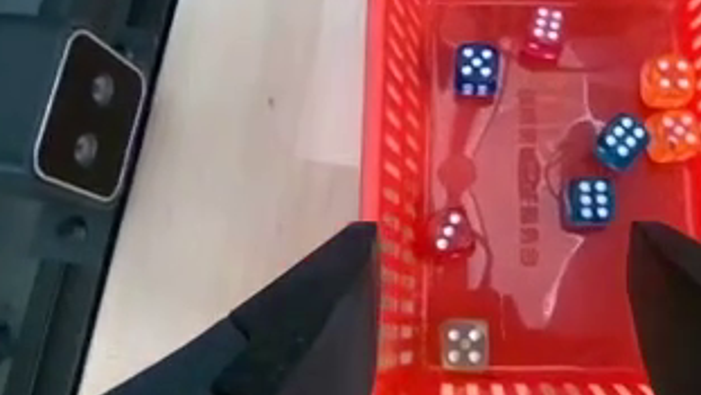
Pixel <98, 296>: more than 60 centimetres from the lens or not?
no
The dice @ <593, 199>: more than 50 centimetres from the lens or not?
no
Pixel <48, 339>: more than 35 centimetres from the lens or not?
no
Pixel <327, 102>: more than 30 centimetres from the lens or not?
no
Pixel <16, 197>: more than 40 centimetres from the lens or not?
no
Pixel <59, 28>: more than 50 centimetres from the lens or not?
no
